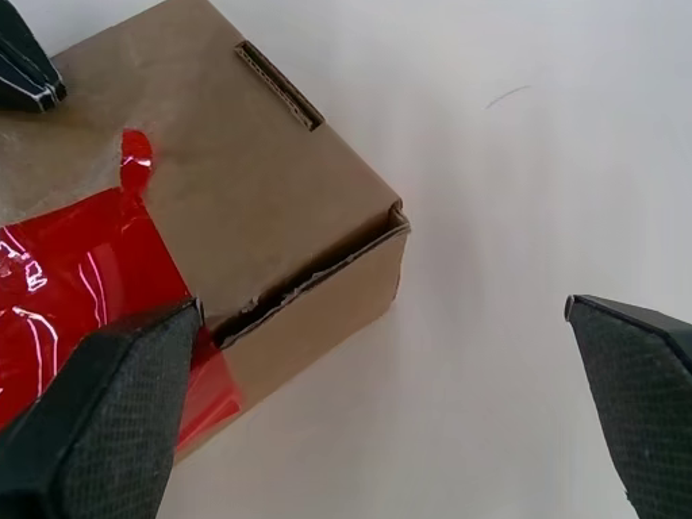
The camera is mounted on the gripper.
- the spot at pixel (302, 266) further than 7 centimetres from cam
A: No B: Yes
- B: Yes
- the spot at pixel (672, 457) further than 10 centimetres from cam
A: Yes B: No
- B: No
- the spot at pixel (41, 376) further than 17 centimetres from cam
A: Yes B: No
- B: No
- the red tape at pixel (54, 287) further than 7.1 centimetres from cam
A: Yes B: No
- A: Yes
- the spot at pixel (175, 298) further than 26 centimetres from cam
A: No B: Yes
- A: No
- the spot at pixel (441, 154) further than 12 centimetres from cam
A: No B: Yes
- B: Yes
- I'd like the distance from the camera to the spot at pixel (335, 257).
A: 11.7 centimetres B: 5.3 centimetres
- A: 11.7 centimetres
- Distance, the spot at pixel (41, 376) to the red tape at pixel (54, 287)?
A: 3.1 centimetres B: 1.9 centimetres
- B: 1.9 centimetres
